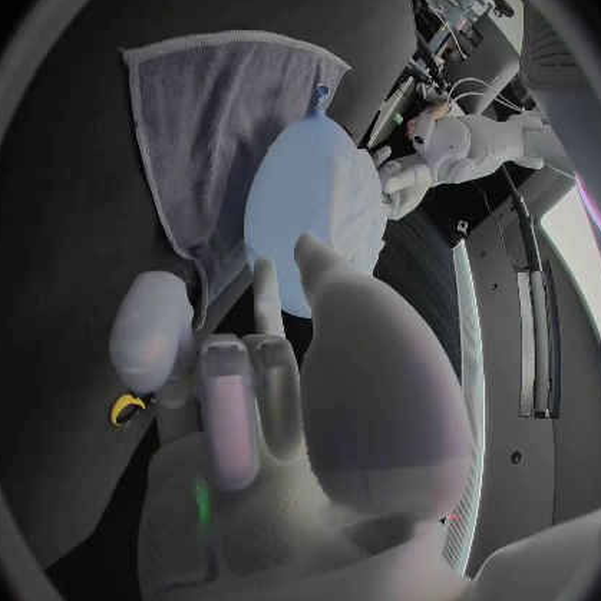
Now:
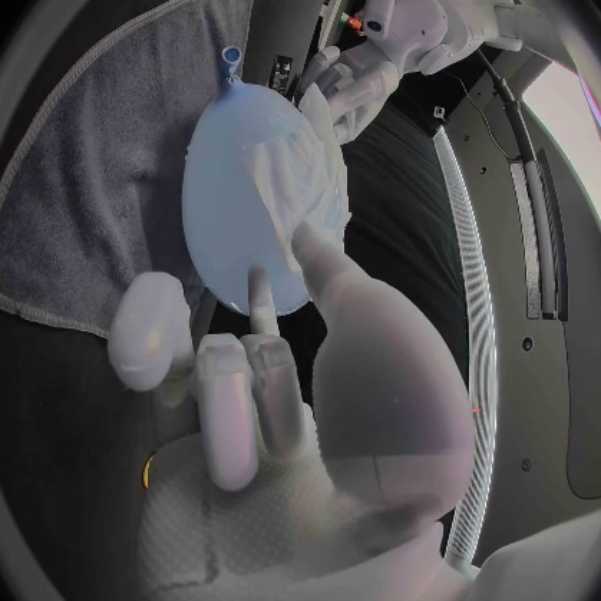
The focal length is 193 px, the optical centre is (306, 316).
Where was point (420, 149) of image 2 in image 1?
[440, 257]
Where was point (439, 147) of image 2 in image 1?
[457, 257]
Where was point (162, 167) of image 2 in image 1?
[254, 147]
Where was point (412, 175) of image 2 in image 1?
[428, 277]
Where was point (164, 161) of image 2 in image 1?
[257, 145]
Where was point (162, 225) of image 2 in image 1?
[235, 191]
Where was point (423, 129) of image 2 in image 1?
[446, 239]
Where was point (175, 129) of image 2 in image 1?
[271, 130]
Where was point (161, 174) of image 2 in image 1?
[251, 151]
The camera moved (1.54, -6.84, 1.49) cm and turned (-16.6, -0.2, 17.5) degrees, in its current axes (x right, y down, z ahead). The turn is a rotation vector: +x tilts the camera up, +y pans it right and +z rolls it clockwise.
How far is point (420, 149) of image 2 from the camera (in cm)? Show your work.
Same point in image 1: (440, 257)
Lens distortion: too large to triangulate
Depth ≈ 152.0 cm
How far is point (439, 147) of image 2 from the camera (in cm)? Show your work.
Same point in image 1: (457, 257)
Lens distortion: too large to triangulate
Depth ≈ 162.1 cm
